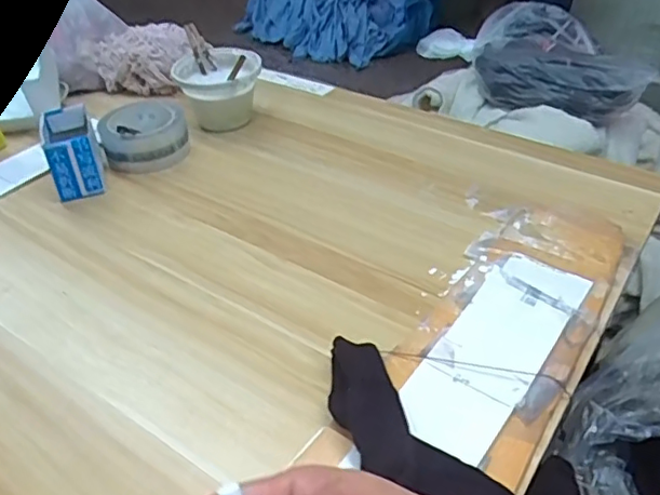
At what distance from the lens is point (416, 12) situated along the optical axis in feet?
8.190

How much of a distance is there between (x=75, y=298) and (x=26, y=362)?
0.076 metres

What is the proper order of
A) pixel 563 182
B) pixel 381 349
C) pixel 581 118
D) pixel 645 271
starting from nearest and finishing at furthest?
pixel 381 349
pixel 563 182
pixel 581 118
pixel 645 271

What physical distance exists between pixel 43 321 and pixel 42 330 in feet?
0.035

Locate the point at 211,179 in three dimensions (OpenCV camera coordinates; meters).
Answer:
(-0.138, -0.078, 0.720)

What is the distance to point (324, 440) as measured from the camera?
0.442 metres

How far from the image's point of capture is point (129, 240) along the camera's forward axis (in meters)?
0.630

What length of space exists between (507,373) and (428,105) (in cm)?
78.8

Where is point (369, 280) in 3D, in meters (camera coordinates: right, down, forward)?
(0.037, 0.031, 0.579)

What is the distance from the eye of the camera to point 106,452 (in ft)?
1.463

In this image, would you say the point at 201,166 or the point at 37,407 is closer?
the point at 37,407

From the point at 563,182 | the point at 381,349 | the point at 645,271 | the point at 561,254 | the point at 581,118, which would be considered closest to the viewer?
the point at 381,349

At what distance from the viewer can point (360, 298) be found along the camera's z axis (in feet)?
1.834

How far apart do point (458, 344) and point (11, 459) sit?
13.50 inches

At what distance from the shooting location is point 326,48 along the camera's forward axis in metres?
2.476

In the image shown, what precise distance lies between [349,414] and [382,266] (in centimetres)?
18.5

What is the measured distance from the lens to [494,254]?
23.28 inches

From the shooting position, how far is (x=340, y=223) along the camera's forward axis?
25.39 inches

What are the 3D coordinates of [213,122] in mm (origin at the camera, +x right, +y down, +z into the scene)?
(-151, -161, 803)

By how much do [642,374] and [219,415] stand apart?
0.552 meters

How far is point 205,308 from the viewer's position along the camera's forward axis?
21.85 inches

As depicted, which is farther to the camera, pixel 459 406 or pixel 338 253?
pixel 338 253
